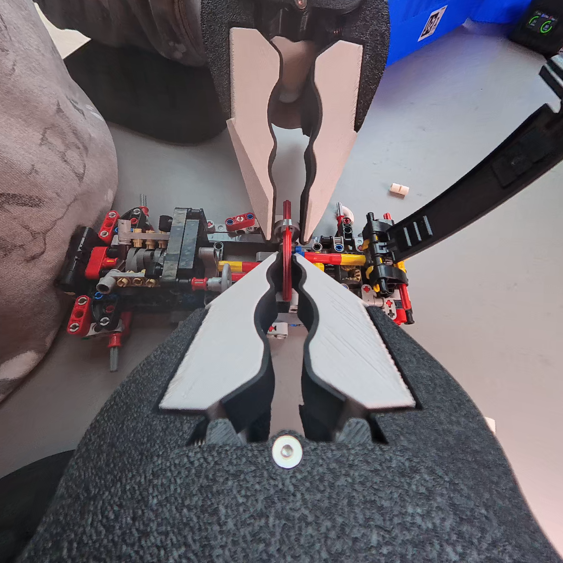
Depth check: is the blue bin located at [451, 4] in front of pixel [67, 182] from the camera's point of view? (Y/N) N.
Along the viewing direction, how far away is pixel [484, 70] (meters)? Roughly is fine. About 0.36 meters.
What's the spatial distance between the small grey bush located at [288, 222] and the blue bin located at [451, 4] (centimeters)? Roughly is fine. About 43 centimeters.
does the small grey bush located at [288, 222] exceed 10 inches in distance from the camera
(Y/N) N.
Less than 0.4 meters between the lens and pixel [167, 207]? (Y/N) Y.
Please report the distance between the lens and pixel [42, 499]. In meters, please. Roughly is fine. About 0.13 meters.
